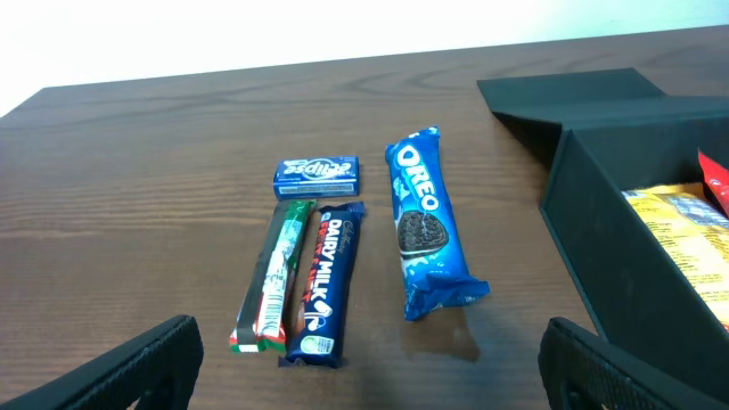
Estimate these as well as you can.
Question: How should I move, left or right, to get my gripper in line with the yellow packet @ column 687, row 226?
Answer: Going by the photo, right.

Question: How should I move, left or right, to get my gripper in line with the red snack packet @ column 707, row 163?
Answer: Going by the photo, right.

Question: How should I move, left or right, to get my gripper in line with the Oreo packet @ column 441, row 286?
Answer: Going by the photo, right.

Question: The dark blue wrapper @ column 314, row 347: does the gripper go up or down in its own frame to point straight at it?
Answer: Go down.

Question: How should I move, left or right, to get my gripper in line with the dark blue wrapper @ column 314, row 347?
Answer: Going by the photo, left.

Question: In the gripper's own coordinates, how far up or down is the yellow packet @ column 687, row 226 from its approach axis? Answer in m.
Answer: It's 0.041 metres down.

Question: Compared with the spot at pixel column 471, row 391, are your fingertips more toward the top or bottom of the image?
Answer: The fingertips are nearer the top of the image than the spot at pixel column 471, row 391.

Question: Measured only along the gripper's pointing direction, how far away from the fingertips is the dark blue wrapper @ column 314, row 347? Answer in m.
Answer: The dark blue wrapper @ column 314, row 347: 0.092 metres.

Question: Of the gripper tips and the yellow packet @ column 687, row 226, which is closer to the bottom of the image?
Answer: The gripper tips are closer to the bottom edge than the yellow packet @ column 687, row 226.

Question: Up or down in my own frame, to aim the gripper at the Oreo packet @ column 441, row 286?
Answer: It's down in the gripper's frame.

